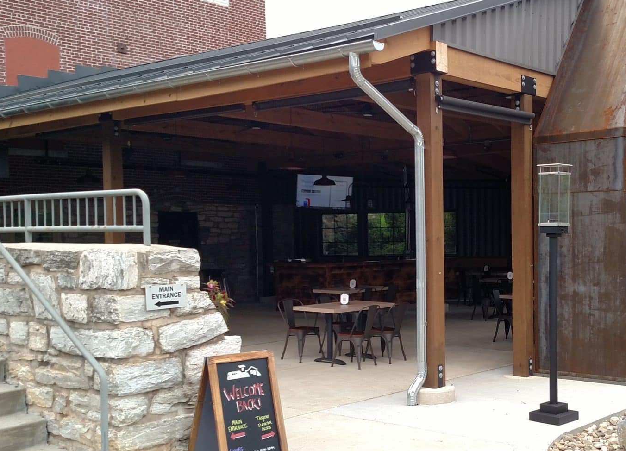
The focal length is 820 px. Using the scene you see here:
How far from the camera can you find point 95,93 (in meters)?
8.57

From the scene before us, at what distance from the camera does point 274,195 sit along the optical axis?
56.4 feet

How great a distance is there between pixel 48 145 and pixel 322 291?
5.25 m

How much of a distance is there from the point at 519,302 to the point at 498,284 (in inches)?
189

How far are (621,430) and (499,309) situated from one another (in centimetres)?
516

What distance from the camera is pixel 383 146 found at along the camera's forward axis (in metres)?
13.3

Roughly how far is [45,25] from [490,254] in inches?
380

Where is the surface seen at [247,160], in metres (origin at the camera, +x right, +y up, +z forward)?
(-1.31, 1.31, 16.65)

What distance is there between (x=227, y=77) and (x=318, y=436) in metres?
3.12

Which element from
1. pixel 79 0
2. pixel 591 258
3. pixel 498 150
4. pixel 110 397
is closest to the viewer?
pixel 110 397

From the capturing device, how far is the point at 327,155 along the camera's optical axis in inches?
560

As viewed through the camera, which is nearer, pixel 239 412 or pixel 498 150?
pixel 239 412

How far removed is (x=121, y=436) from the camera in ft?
15.4

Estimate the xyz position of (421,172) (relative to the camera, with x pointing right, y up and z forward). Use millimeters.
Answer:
(930, 454, 6954)

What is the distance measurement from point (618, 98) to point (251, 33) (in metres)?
12.5

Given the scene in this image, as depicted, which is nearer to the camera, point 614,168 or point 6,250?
point 6,250

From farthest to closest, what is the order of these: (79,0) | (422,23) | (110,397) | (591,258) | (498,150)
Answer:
(79,0) > (498,150) > (591,258) > (422,23) > (110,397)

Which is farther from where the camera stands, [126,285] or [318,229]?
[318,229]

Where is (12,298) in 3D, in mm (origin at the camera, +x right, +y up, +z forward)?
(-1963, -474, 5549)

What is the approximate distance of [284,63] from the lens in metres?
6.50

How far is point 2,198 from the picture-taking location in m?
5.87

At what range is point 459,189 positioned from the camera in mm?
16914

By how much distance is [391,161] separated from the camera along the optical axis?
1499cm
